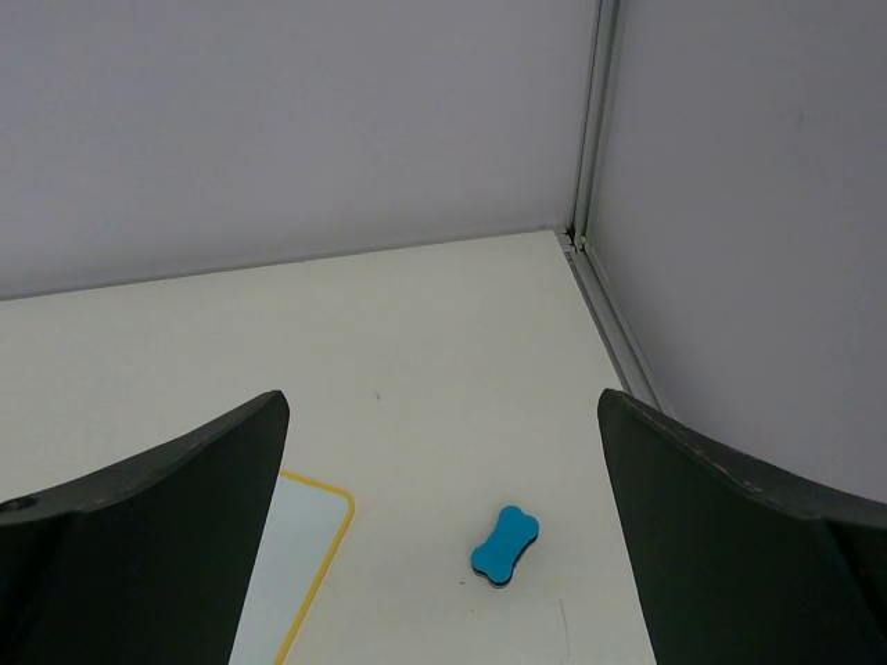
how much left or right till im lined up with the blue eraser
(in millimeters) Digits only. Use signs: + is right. 46
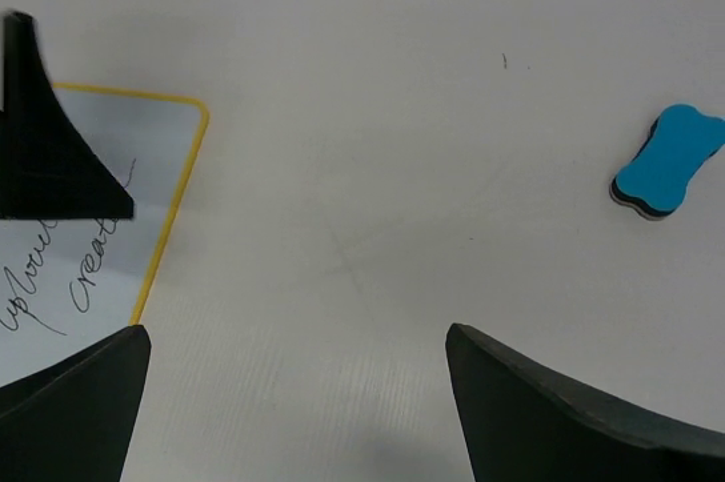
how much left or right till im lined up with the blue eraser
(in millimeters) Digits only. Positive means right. 245
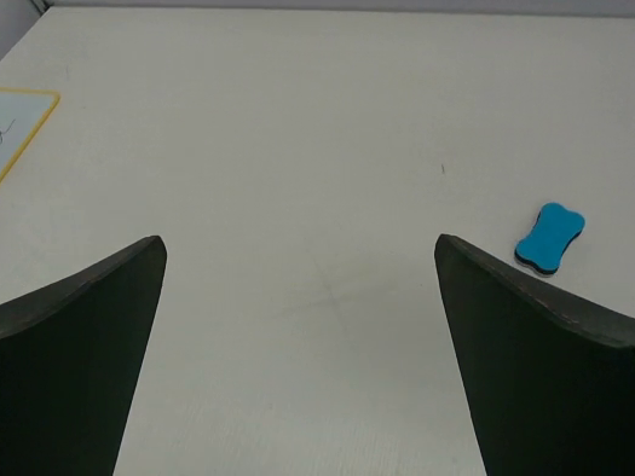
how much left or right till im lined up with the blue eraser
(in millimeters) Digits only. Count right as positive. 246
